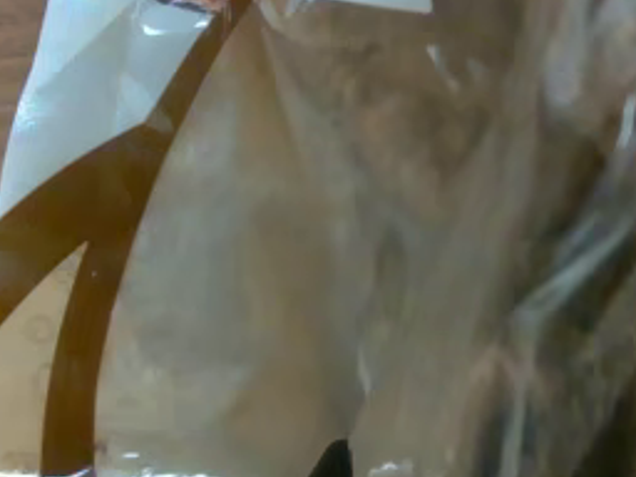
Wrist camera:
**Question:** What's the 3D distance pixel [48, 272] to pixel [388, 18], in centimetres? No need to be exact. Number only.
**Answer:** 6

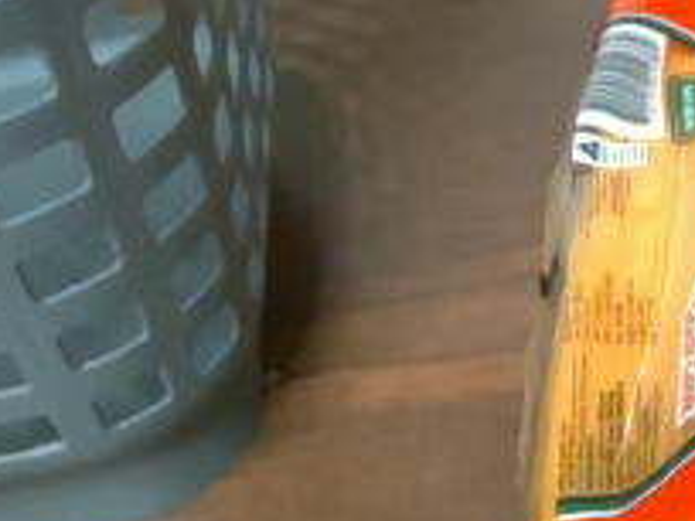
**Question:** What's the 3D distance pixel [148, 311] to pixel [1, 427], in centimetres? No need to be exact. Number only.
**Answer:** 5

